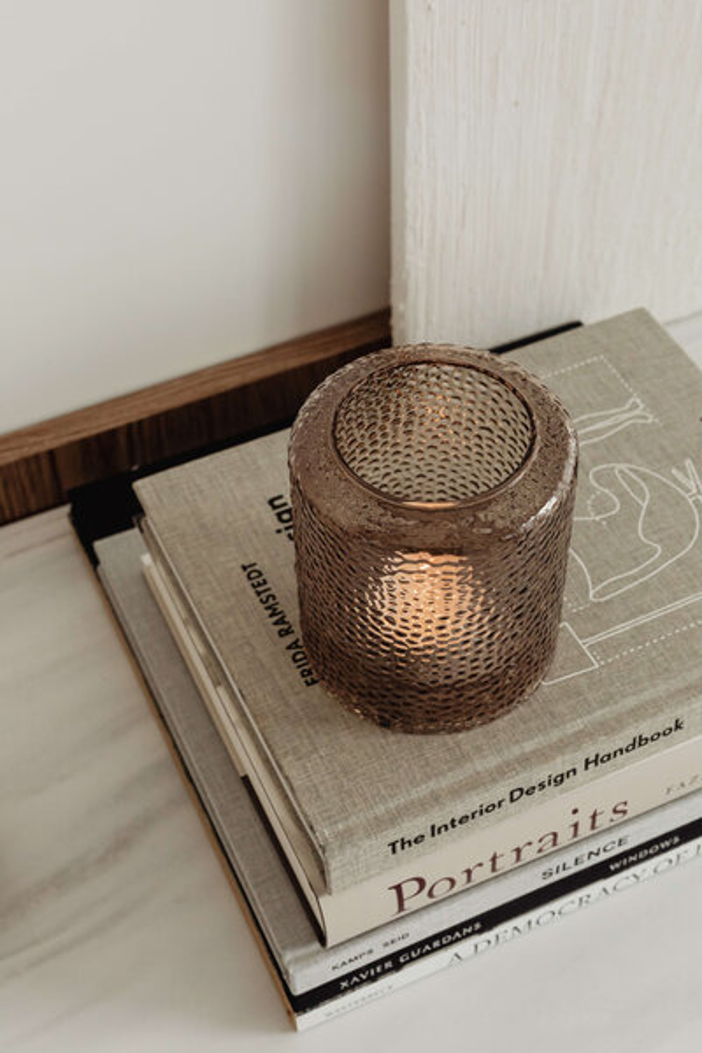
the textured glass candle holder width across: 9.2 cm
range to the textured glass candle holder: 65.6 cm
